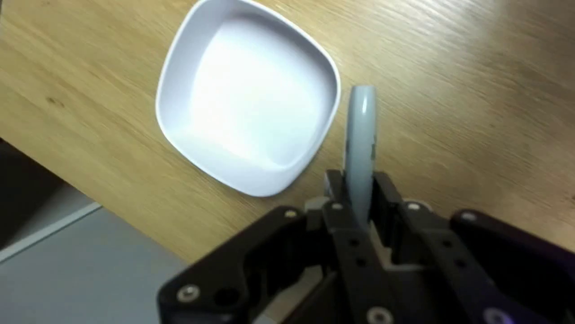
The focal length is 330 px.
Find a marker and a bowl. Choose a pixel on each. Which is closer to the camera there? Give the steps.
Marker: at (360, 130), depth ≈ 15.0 cm
Bowl: at (251, 99), depth ≈ 38.5 cm
Depths: 15.0 < 38.5
Answer: marker
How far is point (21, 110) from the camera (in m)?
0.480
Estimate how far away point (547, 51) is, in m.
0.299
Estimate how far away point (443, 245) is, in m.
0.097
